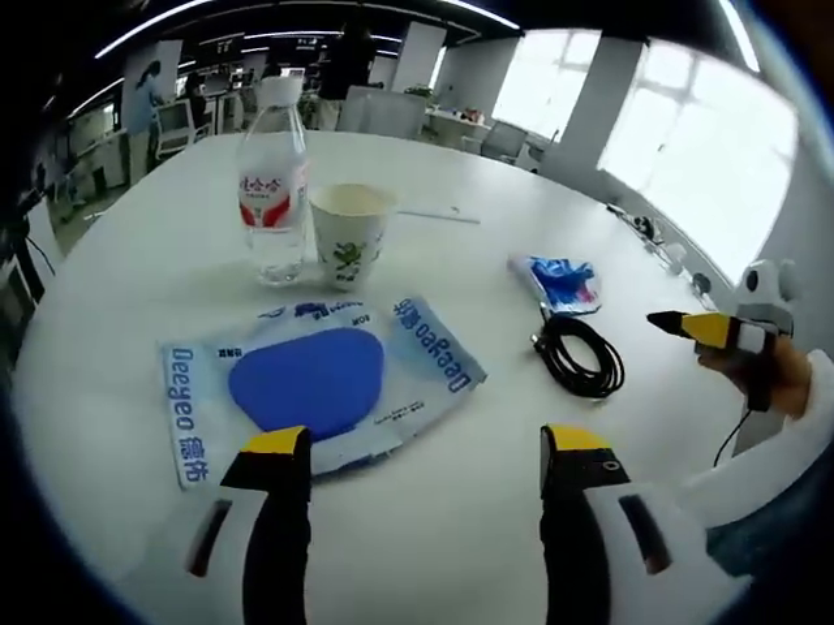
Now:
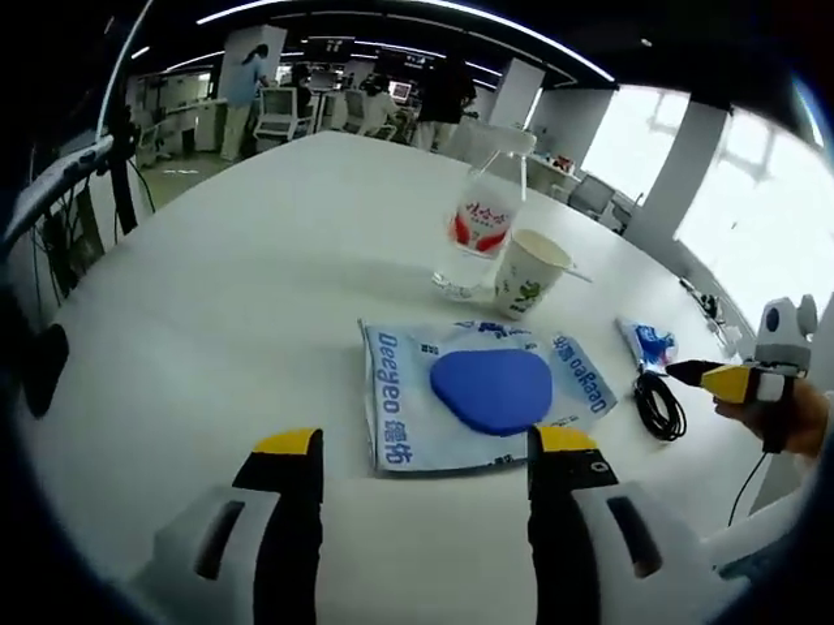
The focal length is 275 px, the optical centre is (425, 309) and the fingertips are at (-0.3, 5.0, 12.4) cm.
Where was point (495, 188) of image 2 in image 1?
[263, 152]
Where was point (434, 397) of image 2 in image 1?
[234, 405]
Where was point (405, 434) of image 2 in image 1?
[202, 449]
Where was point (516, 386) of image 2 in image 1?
[335, 374]
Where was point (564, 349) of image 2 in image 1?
[409, 314]
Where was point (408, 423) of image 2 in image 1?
[205, 438]
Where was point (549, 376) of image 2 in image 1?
[380, 355]
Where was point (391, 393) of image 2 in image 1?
[184, 410]
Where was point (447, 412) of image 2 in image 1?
[247, 419]
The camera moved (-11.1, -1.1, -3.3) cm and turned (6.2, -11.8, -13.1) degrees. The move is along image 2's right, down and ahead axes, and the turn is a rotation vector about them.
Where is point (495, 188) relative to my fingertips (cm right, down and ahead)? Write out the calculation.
Same point in image 1: (263, 152)
Lens distortion: too large to triangulate
Estimated depth ~ 20.1 cm
Right of the camera ~ 5.7 cm
Down from the camera ~ -9.8 cm
From the fingertips = (right, down, depth) - fingertips = (5.7, -9.8, 20.1) - (-0.3, 5.0, 12.4) = (6.0, -14.8, 7.7) cm
Would closing now pinch that exact spot? no
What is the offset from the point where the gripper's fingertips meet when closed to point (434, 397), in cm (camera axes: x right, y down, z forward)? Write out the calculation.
Same point in image 1: (234, 405)
Lens distortion: too large to triangulate
Estimated depth ~ 18.4 cm
Right of the camera ~ 0.6 cm
Down from the camera ~ 6.1 cm
From the fingertips = (right, down, depth) - fingertips = (0.6, 6.1, 18.4) - (-0.3, 5.0, 12.4) = (0.9, 1.1, 6.0) cm
Would closing now pinch that exact spot? no
